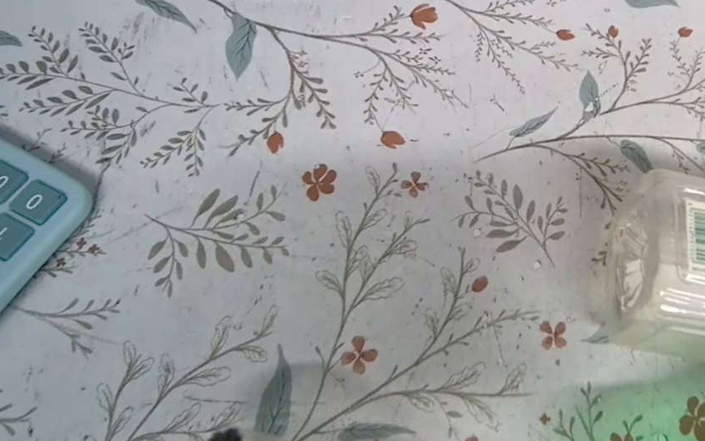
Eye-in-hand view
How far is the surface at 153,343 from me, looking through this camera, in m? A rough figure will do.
It's roughly 0.28 m from the lens.
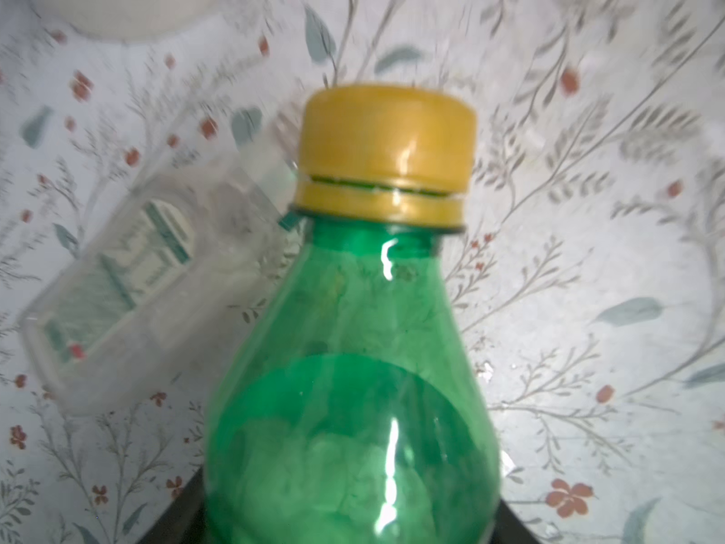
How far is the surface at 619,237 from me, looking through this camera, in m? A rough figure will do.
It's roughly 0.14 m from the lens.
